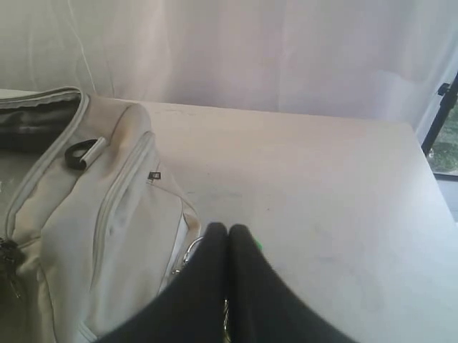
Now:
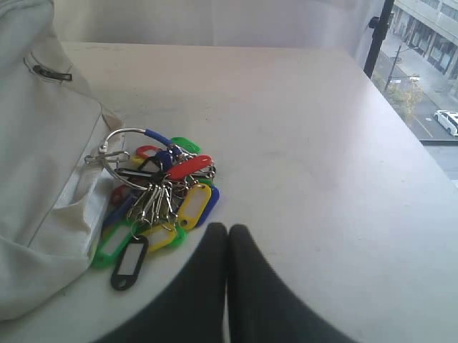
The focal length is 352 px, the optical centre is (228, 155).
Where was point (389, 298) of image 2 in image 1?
out of view
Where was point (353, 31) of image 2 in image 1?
[420, 100]
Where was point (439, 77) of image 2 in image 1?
out of view
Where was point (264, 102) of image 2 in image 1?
[323, 192]
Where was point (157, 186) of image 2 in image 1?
hidden
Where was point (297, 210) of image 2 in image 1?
[345, 332]
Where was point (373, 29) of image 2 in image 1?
[441, 97]
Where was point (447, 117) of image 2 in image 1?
out of view
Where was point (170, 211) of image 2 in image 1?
hidden
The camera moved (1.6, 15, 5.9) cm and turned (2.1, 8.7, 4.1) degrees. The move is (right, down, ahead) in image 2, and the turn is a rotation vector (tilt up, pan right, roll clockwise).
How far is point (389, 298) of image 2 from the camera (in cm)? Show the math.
Same point in image 1: out of view, so can't triangulate
Estimated depth ≈ 27.0 cm
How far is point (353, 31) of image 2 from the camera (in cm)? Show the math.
Same point in image 1: (420, 100)
Lens distortion: small
With the camera's turn undone = (420, 100) rotated by (-2.1, -8.7, -4.1) degrees = (351, 106)
Disparity in y = 106 - 31 = 75 px
Pixels from centre = 106 - 155 = -49 px
Depth = (focal length * move down - pixels from centre * move ahead) / disparity = (352 * 15 - (-49) * 5.9) / 75 = (5280 - (-289.1)) / 75 = 5569.1 / 75 = 74.3 cm
